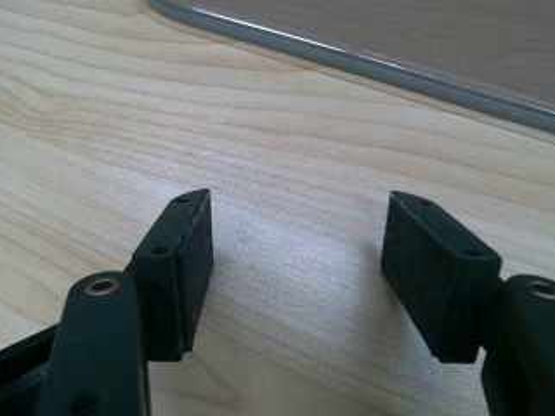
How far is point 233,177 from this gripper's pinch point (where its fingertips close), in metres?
0.028

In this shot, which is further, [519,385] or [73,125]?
[73,125]

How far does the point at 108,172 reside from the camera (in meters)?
0.122

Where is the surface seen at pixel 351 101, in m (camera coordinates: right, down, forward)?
(0.027, -0.039, 0.140)

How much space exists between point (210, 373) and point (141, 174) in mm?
66

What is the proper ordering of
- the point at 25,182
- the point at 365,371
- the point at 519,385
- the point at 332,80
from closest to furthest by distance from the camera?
the point at 519,385, the point at 365,371, the point at 25,182, the point at 332,80

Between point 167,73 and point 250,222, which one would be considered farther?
point 167,73

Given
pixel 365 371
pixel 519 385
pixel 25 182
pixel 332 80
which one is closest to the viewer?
pixel 519 385

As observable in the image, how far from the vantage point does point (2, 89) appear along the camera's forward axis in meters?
0.140

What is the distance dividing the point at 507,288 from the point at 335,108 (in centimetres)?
9.1

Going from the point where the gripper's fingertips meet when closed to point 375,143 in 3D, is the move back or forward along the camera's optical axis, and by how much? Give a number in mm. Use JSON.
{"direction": "forward", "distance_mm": 18}

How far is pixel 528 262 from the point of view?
0.110m

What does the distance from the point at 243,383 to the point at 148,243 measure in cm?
4.7

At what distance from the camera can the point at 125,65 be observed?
147 mm

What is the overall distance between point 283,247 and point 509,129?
0.093m

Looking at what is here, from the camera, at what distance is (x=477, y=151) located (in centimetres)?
13.0

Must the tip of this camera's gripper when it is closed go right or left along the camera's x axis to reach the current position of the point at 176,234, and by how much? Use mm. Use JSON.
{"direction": "left", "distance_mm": 25}

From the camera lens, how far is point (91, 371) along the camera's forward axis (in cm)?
4.7

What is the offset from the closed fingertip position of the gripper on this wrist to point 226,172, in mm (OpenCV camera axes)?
(-23, -18, 10)

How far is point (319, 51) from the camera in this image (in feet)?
0.495

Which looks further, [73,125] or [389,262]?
[73,125]

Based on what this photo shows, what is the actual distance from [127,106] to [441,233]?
0.376ft

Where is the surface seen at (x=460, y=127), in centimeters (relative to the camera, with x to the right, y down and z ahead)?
(6.5, -2.9, 13.5)

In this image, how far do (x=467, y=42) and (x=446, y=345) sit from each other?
0.447 feet

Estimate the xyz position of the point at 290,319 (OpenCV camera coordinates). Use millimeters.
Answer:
(3, 30, 100)

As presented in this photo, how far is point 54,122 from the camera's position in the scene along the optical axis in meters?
0.132

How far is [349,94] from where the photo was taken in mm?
141
